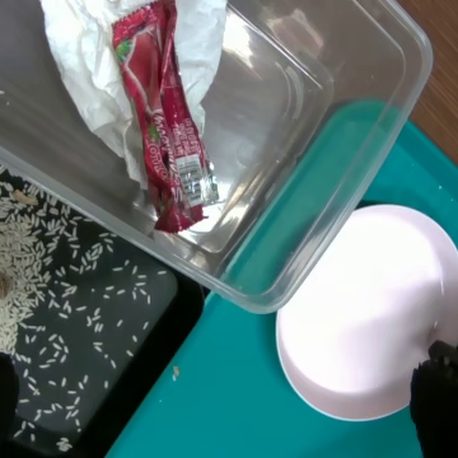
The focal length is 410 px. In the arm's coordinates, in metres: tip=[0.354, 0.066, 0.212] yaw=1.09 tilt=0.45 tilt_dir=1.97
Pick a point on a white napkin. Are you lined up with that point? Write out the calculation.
White napkin: at (80, 19)
Going straight down, the gripper lands at: (129, 242)
Gap right in the picture ~ -0.030 m
Gap up in the picture ~ 0.137 m
Picture right, in the arm's axes = (cos(yaw), sin(yaw)) = (cos(1.09), sin(1.09)) = (0.462, 0.887)
Picture up, in the arm's axes = (-sin(yaw), cos(yaw)) = (-0.887, 0.462)
Move = gap right * picture right + gap up * picture up = -0.030 * (0.462, 0.887) + 0.137 * (-0.887, 0.462) = (-0.135, 0.037) m
New position = tip + move = (0.354, 0.066) + (-0.135, 0.037) = (0.219, 0.103) m
Distance to move = sqrt((-0.135)**2 + 0.037**2) = 0.140 m
Lined up (within 0.02 m)? 0.140 >= 0.02, so no
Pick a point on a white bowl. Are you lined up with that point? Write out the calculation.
White bowl: at (377, 304)
Going straight down, the gripper lands at: (129, 242)
Gap right in the picture ~ 0.213 m
Gap up in the picture ~ -0.063 m
Picture right, in the arm's axes = (cos(yaw), sin(yaw)) = (cos(1.09), sin(1.09)) = (0.462, 0.887)
Picture up, in the arm's axes = (-sin(yaw), cos(yaw)) = (-0.887, 0.462)
Move = gap right * picture right + gap up * picture up = 0.213 * (0.462, 0.887) + (-0.063) * (-0.887, 0.462) = (0.154, 0.160) m
New position = tip + move = (0.354, 0.066) + (0.154, 0.160) = (0.508, 0.226) m
Distance to move = sqrt(0.154**2 + 0.160**2) = 0.222 m
Lined up (within 0.02 m)? 0.222 >= 0.02, so no
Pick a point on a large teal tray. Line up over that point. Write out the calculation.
Large teal tray: at (230, 412)
Going straight down, the gripper lands at: (129, 242)
Gap right in the picture ~ 0.079 m
Gap up in the picture ~ -0.145 m
Picture right, in the arm's axes = (cos(yaw), sin(yaw)) = (cos(1.09), sin(1.09)) = (0.462, 0.887)
Picture up, in the arm's axes = (-sin(yaw), cos(yaw)) = (-0.887, 0.462)
Move = gap right * picture right + gap up * picture up = 0.079 * (0.462, 0.887) + (-0.145) * (-0.887, 0.462) = (0.165, 0.003) m
New position = tip + move = (0.354, 0.066) + (0.165, 0.003) = (0.519, 0.069) m
Distance to move = sqrt(0.165**2 + 0.003**2) = 0.165 m
Lined up before moving (within 0.02 m)? 0.165 >= 0.02, so no
